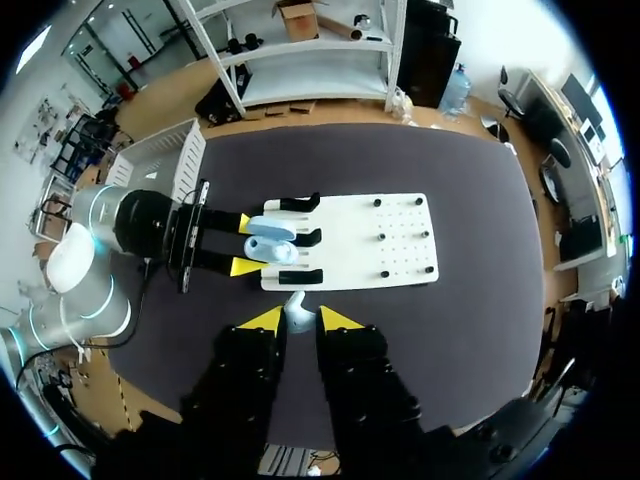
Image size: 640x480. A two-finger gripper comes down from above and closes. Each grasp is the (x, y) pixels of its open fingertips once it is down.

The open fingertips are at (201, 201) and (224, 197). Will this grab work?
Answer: Yes

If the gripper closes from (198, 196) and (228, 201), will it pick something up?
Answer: Yes

